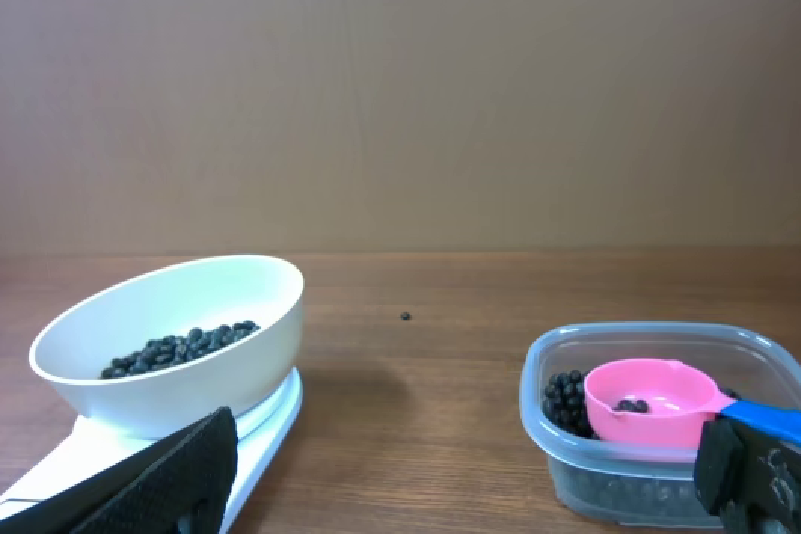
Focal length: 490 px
[INFO] the pink scoop at [672, 385] along-axis offset from the jaw tips: 17.4 centimetres
[INFO] the white bowl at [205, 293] along-axis offset from the jaw tips: 28.2 centimetres
[INFO] the white bowl left-right relation to gripper: left
[INFO] the pink scoop at [672, 385] L/R of the fingertips: right
